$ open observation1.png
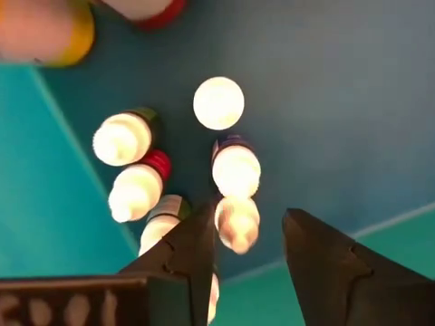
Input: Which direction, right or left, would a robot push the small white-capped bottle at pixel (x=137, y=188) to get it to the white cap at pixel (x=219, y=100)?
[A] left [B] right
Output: B
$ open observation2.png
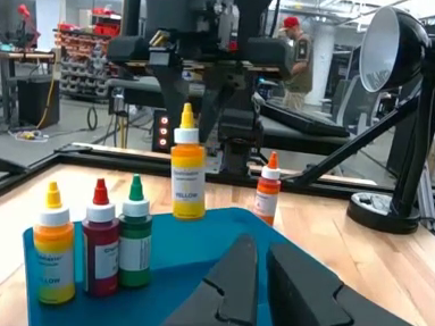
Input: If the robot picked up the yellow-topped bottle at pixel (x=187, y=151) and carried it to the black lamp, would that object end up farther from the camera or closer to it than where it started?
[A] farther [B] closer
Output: A
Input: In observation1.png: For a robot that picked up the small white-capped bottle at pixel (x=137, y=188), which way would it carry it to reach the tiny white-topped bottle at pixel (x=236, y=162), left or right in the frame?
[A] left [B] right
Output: B
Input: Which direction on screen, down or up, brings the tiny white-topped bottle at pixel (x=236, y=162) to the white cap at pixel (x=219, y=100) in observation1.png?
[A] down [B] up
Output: B
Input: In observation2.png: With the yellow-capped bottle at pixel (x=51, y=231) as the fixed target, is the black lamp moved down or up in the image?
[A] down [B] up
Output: A
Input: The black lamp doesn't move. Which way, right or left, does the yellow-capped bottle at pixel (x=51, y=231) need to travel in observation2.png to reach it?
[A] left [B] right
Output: B
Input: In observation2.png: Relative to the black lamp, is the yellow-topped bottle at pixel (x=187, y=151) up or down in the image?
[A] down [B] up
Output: A
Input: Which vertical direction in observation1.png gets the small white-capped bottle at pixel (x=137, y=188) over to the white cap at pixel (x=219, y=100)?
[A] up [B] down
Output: A
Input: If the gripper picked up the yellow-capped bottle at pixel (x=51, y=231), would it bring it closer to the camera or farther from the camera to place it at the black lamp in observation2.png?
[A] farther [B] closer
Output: A
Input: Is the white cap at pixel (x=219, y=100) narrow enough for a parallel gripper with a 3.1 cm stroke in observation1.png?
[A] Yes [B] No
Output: A
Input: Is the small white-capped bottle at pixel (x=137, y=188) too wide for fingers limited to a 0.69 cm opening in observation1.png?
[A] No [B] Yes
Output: B
